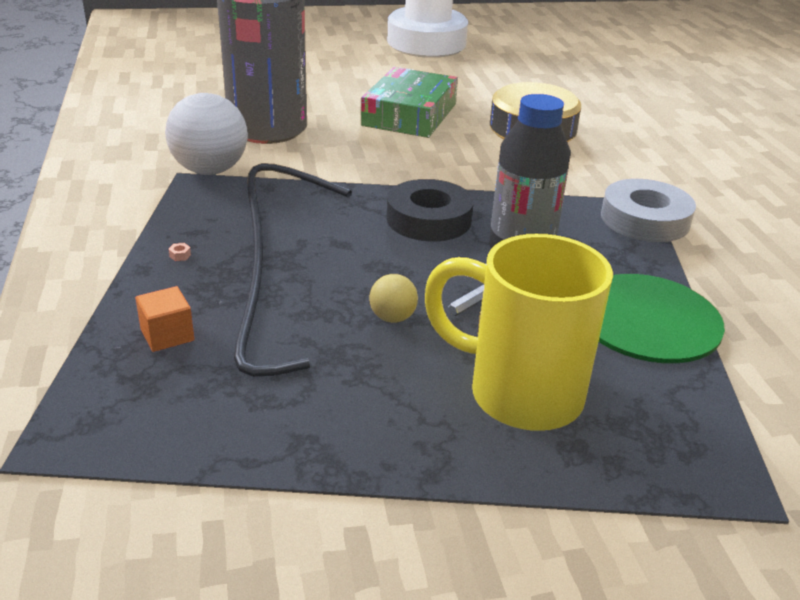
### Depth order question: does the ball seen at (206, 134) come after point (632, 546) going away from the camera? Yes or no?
Yes

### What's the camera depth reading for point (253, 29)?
28.1 inches

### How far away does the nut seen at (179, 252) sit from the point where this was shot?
23.8 inches

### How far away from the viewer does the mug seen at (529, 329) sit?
17.3 inches

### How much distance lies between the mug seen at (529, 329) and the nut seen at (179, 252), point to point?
11.1 inches

